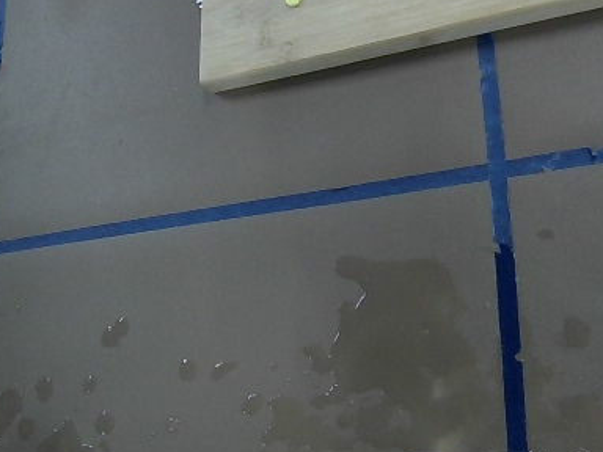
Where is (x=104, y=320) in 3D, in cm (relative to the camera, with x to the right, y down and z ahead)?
(-13.5, 6.5, 50.0)

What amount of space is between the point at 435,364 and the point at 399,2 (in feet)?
0.701

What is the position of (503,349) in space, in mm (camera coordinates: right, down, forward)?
(106, 65, 377)

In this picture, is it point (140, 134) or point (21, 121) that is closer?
point (140, 134)

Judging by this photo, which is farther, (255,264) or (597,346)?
(255,264)

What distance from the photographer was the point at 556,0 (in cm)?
39.3

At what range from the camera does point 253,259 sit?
458 mm

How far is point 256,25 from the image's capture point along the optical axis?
47.8 centimetres

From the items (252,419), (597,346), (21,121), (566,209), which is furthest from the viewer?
(21,121)

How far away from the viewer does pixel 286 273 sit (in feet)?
1.461

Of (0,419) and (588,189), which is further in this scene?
(0,419)

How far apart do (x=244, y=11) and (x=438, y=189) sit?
0.182 meters

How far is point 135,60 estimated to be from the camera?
0.543m

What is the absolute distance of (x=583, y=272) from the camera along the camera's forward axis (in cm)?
36.8

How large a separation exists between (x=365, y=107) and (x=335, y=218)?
7.1cm

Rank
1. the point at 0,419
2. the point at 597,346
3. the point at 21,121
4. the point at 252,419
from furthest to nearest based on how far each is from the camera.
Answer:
the point at 21,121 > the point at 0,419 > the point at 252,419 > the point at 597,346

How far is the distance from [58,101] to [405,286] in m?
0.322

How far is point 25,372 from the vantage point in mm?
521

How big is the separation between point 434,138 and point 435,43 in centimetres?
5.8

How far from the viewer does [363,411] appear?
40.2 centimetres

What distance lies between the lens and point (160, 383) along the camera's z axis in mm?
467

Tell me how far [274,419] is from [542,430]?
153 millimetres

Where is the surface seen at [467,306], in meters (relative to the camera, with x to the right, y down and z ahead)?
(0.090, 0.044, 0.391)
